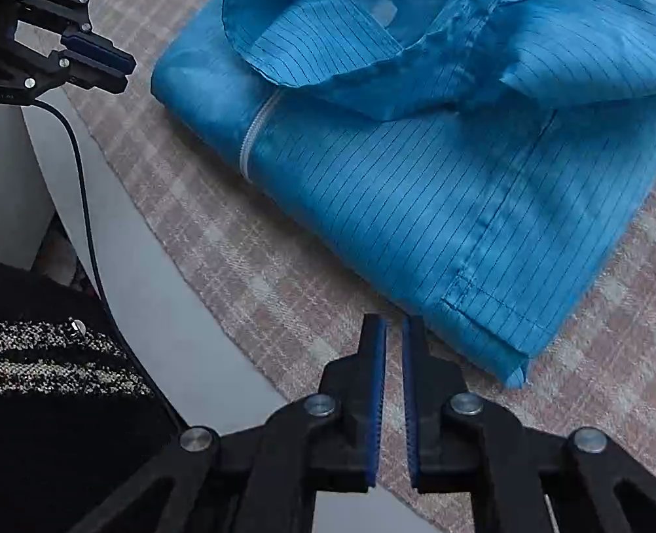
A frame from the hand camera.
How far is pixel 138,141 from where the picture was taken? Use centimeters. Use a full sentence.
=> From the lens, pixel 138,141 is about 29 centimeters away.
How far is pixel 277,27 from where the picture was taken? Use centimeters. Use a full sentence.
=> From the lens, pixel 277,27 is about 20 centimeters away.
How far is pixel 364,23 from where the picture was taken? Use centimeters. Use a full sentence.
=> From the lens, pixel 364,23 is about 18 centimeters away.
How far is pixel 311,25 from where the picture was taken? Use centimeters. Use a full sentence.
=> From the lens, pixel 311,25 is about 19 centimeters away.
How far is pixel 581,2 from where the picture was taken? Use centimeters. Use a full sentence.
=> From the lens, pixel 581,2 is about 12 centimeters away.
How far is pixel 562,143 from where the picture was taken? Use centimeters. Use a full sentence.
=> From the lens, pixel 562,143 is about 15 centimeters away.
